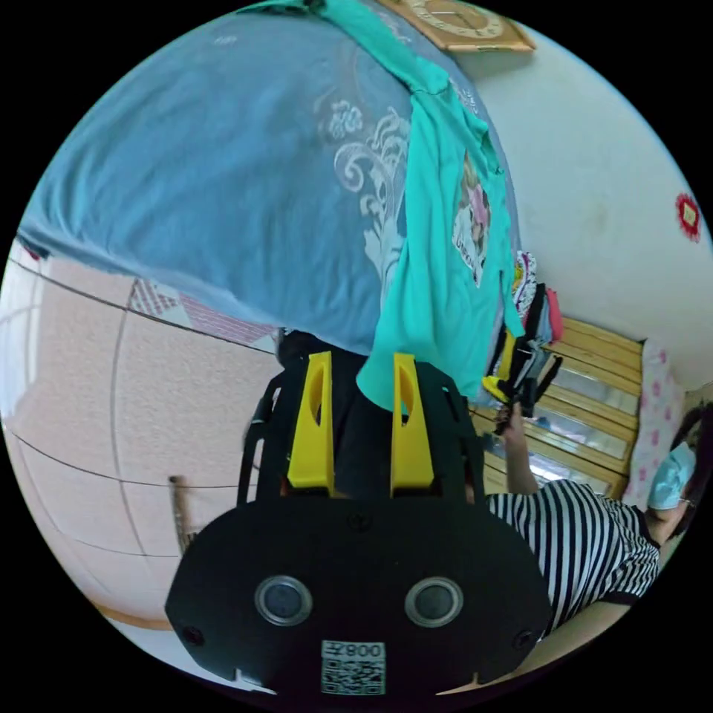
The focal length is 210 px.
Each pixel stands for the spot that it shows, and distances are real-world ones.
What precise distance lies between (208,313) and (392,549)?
105.1 centimetres

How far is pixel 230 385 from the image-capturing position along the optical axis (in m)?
0.966

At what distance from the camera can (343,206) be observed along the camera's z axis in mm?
227

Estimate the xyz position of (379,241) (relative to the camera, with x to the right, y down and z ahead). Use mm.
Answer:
(28, -185, 283)

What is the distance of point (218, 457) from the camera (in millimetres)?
1017

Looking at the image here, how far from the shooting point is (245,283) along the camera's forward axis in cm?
21.5

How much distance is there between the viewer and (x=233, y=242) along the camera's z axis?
0.571ft

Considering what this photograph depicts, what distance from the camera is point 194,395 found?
846 millimetres

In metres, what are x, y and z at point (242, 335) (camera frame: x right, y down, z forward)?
(-0.584, -0.143, 0.940)

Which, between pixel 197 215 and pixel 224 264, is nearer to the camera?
pixel 197 215

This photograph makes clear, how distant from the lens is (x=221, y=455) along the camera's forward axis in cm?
102.7

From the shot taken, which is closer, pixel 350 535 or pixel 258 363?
pixel 350 535

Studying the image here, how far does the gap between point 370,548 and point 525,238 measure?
6.597ft

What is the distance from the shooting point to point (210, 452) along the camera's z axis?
972 mm

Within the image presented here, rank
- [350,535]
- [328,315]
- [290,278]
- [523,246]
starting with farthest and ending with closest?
[523,246], [328,315], [290,278], [350,535]

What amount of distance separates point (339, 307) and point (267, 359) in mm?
892

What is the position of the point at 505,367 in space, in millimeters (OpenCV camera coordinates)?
(950, 21, 1179)

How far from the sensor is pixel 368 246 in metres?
0.276

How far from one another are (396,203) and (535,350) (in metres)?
1.825

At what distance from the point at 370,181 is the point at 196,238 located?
0.790ft

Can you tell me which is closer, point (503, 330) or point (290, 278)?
point (290, 278)

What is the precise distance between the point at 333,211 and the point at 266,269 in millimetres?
111

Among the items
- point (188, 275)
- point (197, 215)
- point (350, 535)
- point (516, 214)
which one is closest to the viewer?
point (350, 535)
